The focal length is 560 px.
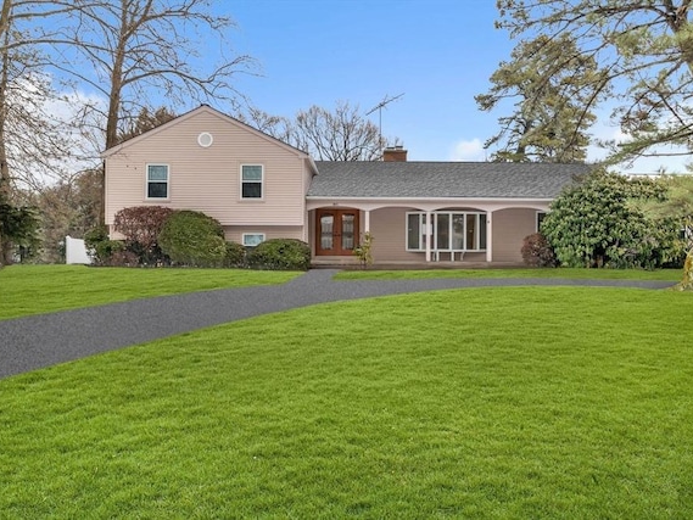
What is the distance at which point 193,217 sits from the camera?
20011 millimetres

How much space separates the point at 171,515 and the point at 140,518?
0.59 feet

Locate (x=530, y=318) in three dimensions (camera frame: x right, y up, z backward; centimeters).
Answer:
(312, -99, -947)

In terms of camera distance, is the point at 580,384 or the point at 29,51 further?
the point at 29,51

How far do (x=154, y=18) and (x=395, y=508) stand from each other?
19200mm

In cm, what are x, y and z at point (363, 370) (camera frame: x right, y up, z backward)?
(20, -128, -651)

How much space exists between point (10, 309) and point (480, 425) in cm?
928

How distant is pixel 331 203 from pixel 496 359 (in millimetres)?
15806

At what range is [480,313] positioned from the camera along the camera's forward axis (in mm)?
9919

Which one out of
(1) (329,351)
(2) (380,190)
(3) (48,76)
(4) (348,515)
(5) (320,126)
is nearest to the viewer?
(4) (348,515)

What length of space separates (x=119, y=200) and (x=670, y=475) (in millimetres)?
21010

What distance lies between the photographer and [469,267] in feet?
69.2

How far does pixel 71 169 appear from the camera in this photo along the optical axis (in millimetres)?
12521

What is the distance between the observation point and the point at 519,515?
346cm

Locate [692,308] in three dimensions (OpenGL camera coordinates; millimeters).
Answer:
(6460, -909, -10382)

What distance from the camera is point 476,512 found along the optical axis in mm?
3491

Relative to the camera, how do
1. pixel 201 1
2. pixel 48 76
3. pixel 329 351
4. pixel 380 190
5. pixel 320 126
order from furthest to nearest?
pixel 320 126
pixel 380 190
pixel 201 1
pixel 48 76
pixel 329 351

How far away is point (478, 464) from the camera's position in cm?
413

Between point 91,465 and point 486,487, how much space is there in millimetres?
2843

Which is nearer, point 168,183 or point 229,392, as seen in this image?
point 229,392

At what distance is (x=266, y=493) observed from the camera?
3.71 metres

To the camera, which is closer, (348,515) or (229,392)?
(348,515)

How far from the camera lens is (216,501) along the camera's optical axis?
3.64m
